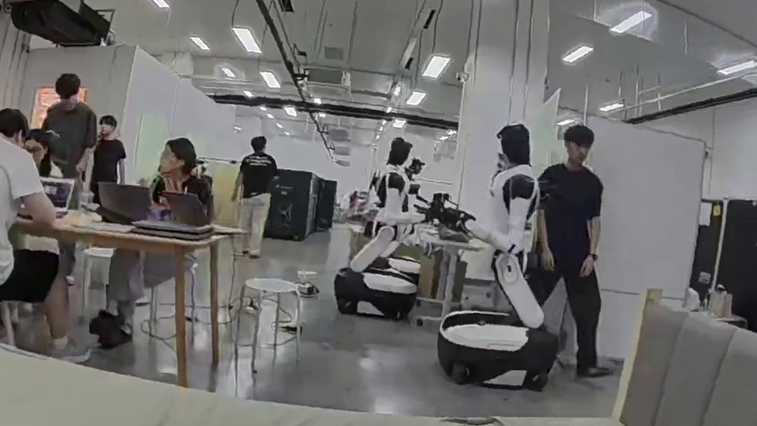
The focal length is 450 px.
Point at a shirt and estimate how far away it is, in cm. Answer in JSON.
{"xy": [568, 192], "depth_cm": 279.1}
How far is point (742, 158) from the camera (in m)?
5.711
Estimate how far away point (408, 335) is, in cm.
342.1
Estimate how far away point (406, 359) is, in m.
2.891
